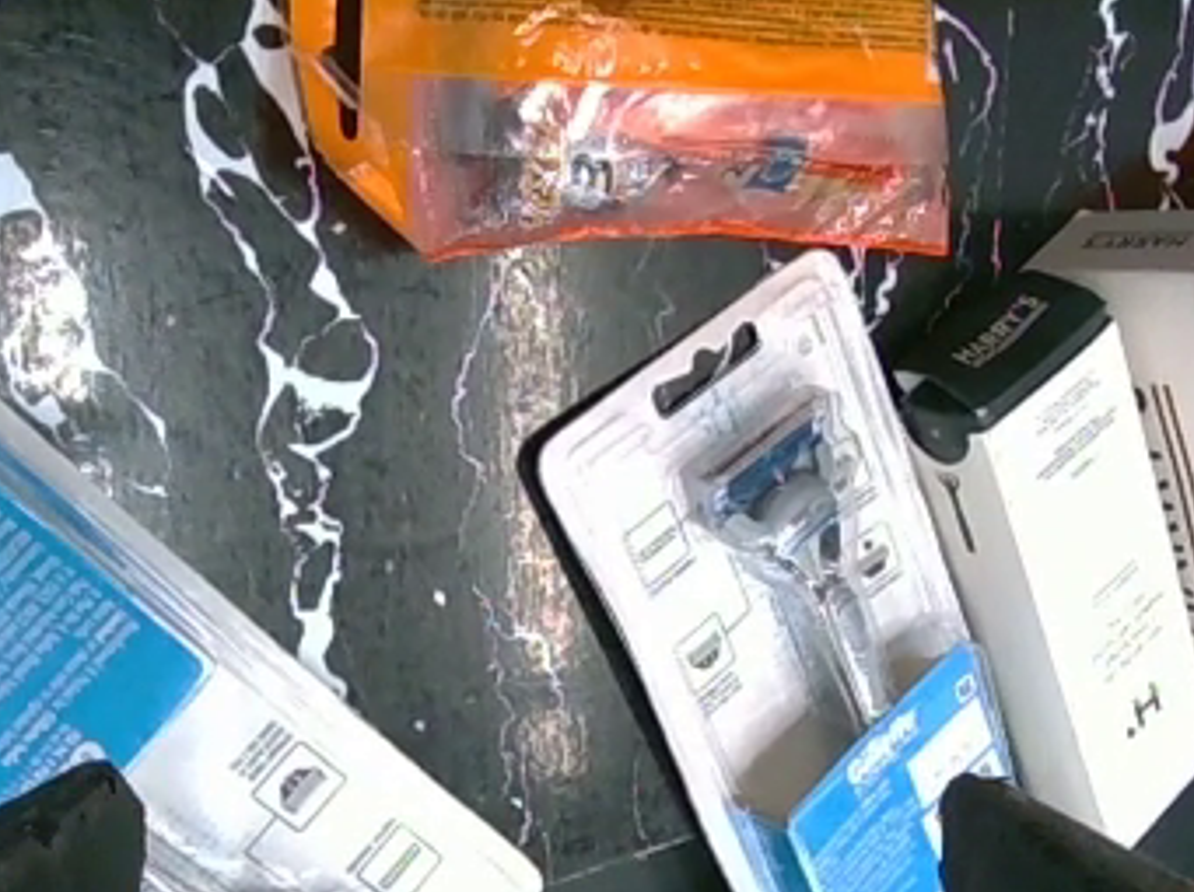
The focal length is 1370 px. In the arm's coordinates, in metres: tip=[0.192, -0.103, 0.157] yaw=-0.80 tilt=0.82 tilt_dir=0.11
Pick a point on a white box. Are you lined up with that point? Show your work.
White box: pixel (1185, 281)
Going straight down, the gripper lands at: (144, 551)
Error right in the picture ≈ 0.254 m
Error up in the picture ≈ 0.053 m
Picture right, in the arm's axes = (cos(yaw), sin(yaw)) = (cos(-0.80), sin(-0.80)) = (0.697, -0.717)
Picture up, in the arm's axes = (-sin(yaw), cos(yaw)) = (0.717, 0.697)
Move = error right * picture right + error up * picture up = 0.254 * (0.697, -0.717) + 0.053 * (0.717, 0.697) = (0.215, -0.145) m
Target = tip + move = (0.192, -0.103) + (0.215, -0.145) = (0.407, -0.248) m
Length of the move = sqrt(0.215^2 + (-0.145)^2) = 0.259 m
Lined up (within 0.02 m)? 0.259 >= 0.02, so no
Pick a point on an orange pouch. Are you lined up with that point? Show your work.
Orange pouch: pixel (509, 92)
Going straight down, the gripper lands at: (144, 551)
Error right in the picture ≈ 0.072 m
Error up in the picture ≈ 0.088 m
Picture right, in the arm's axes = (cos(yaw), sin(yaw)) = (cos(-0.80), sin(-0.80)) = (0.697, -0.717)
Picture up, in the arm's axes = (-sin(yaw), cos(yaw)) = (0.717, 0.697)
Move = error right * picture right + error up * picture up = 0.072 * (0.697, -0.717) + 0.088 * (0.717, 0.697) = (0.113, 0.010) m
Target = tip + move = (0.192, -0.103) + (0.113, 0.010) = (0.305, -0.093) m
Length of the move = sqrt(0.113^2 + 0.010^2) = 0.113 m
Lined up (within 0.02 m)? 0.113 >= 0.02, so no
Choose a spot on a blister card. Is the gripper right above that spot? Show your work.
Blister card: pixel (737, 494)
Going straight down, the gripper lands at: (144, 551)
Error right in the picture ≈ 0.144 m
Error up in the picture ≈ 0.001 m
Picture right, in the arm's axes = (cos(yaw), sin(yaw)) = (cos(-0.80), sin(-0.80)) = (0.697, -0.717)
Picture up, in the arm's axes = (-sin(yaw), cos(yaw)) = (0.717, 0.697)
Move = error right * picture right + error up * picture up = 0.144 * (0.697, -0.717) + 0.001 * (0.717, 0.697) = (0.101, -0.103) m
Target = tip + move = (0.192, -0.103) + (0.101, -0.103) = (0.293, -0.206) m
Length of the move = sqrt(0.101^2 + (-0.103)^2) = 0.144 m
Lined up (within 0.02 m)? 0.144 >= 0.02, so no
